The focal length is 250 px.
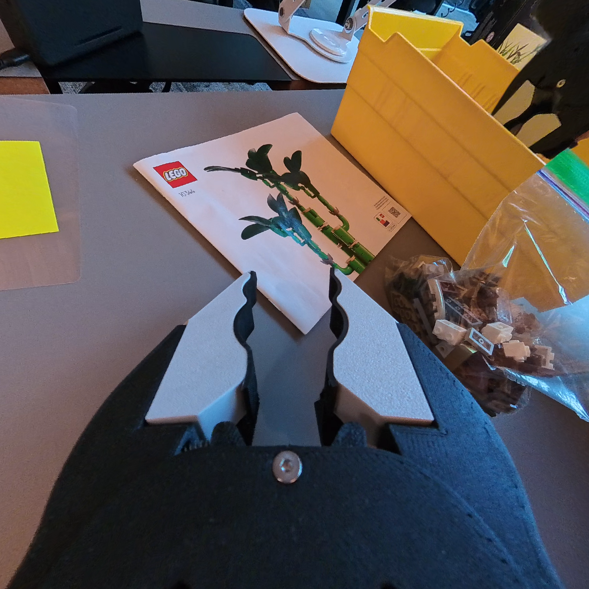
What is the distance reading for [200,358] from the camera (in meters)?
0.079

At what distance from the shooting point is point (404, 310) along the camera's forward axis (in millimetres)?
189

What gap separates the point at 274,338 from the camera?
163mm

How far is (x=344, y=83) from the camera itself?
366 millimetres

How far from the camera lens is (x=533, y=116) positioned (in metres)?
0.259

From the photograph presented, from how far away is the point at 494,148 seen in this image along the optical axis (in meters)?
0.190

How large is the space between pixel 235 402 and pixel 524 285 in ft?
0.602

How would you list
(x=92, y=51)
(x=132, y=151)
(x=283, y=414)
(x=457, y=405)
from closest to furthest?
(x=457, y=405)
(x=283, y=414)
(x=132, y=151)
(x=92, y=51)

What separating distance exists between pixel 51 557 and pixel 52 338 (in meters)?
0.119

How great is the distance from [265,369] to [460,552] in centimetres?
12.2

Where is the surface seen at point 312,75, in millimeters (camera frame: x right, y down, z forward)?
(25, -294, 333)

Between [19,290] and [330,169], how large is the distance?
0.260 m

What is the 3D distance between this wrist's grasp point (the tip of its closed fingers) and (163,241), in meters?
0.092

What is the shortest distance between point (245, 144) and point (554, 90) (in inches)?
11.79

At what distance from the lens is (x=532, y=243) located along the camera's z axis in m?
0.146

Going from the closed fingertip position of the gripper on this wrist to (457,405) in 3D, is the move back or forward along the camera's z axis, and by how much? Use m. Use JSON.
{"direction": "back", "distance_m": 0.088}

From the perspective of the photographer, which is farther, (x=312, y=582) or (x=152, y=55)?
(x=152, y=55)

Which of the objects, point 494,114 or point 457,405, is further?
point 494,114

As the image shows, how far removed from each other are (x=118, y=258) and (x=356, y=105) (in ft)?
0.858

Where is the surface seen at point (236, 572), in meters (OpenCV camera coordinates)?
(-0.009, 0.043, 0.038)

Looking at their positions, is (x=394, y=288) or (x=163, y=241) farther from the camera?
(x=394, y=288)

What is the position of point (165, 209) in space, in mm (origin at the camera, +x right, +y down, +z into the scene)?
(-93, -61, 178)

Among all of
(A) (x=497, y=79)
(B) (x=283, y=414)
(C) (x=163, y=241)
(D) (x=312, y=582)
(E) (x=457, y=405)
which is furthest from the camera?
(A) (x=497, y=79)

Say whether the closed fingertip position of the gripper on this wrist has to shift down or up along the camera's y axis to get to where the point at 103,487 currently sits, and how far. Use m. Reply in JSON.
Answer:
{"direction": "down", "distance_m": 0.054}

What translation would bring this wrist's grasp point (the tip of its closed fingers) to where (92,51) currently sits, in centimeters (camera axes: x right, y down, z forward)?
(-18.0, -20.3, 6.8)

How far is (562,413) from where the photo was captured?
0.219 meters

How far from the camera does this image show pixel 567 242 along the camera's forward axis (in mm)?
134
